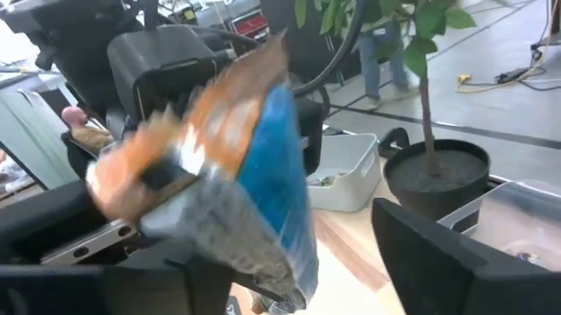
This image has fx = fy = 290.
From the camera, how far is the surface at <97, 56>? 17.9 cm
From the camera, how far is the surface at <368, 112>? 322.4 cm
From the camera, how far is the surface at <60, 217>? 12.3 cm
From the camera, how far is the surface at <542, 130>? 187.5 cm
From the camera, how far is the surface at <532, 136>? 186.3 cm
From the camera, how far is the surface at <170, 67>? 14.1 cm
